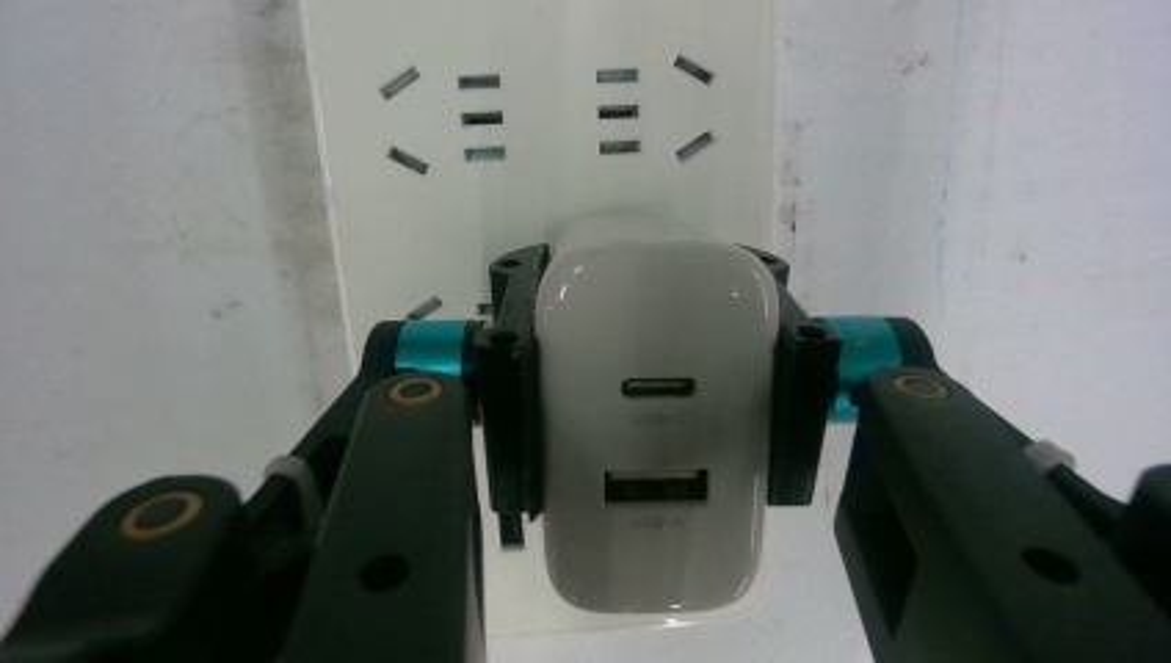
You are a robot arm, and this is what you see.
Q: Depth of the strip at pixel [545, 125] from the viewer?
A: Maybe 11.2 cm.
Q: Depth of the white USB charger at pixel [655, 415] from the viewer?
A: Maybe 8.7 cm.
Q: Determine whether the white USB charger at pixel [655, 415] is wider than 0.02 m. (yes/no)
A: yes
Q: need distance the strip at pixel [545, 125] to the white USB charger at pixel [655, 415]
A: About 5.9 cm, straight-line.
